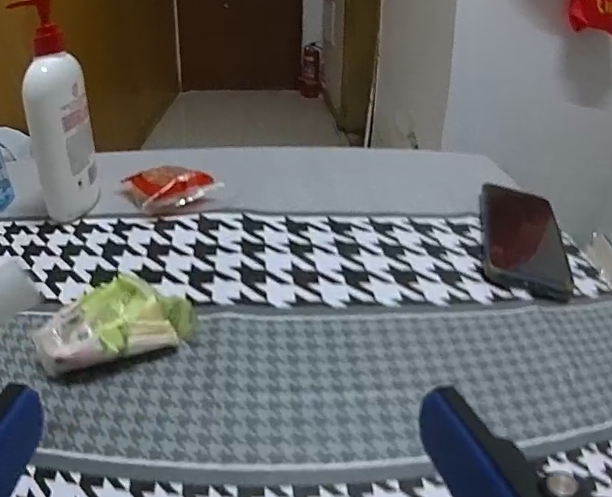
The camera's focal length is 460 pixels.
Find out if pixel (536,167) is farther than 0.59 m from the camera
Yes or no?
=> Yes
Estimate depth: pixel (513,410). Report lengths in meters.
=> 0.223 m
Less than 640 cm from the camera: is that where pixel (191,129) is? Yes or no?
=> Yes
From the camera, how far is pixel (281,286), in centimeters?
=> 30.5 cm
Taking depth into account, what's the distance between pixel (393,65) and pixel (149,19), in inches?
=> 69.1 in
